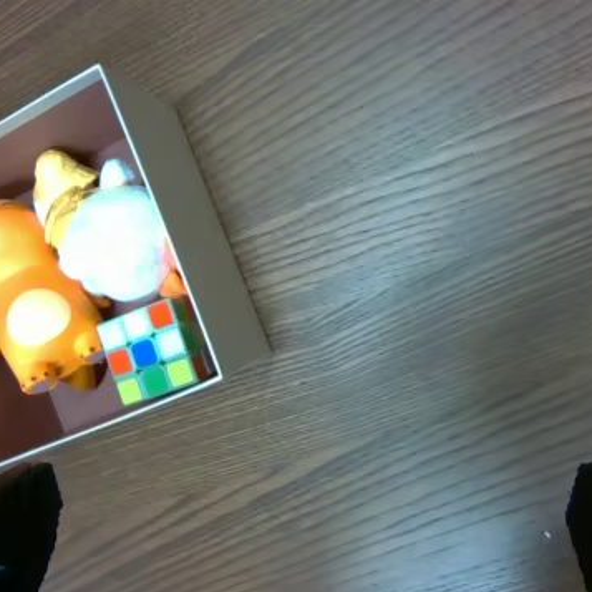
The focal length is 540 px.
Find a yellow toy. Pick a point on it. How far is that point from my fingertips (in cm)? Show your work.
Where the fingertips would meet: at (304, 494), depth ≈ 9.5 cm
Yellow toy: at (38, 309), depth ≈ 35.6 cm
Ahead = object depth - fingertip depth = 35.6 - 9.5 = 26.1 cm
Right of the fingertips ≈ -17.6 cm
Down from the fingertips ≈ -2.6 cm
Distance = sqrt(ahead^2 + right^2 + down^2) = sqrt(26.1^2 + (-17.6)^2 + (-2.6)^2) = 31.6 cm
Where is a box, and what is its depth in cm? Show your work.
Location: (98, 118)
Edge pixels: (3, 120), (121, 419)
Size in the image = sqrt((121 - 3)^2 + (419 - 120)^2) = 321 px
Physical size ≈ 22.5 cm
Depth = focal length * physical size / size in the image = 540 * 22.5 / 321 = 37.9 cm
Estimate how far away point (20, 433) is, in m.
0.391
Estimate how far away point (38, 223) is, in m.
0.379
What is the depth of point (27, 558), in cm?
8.7
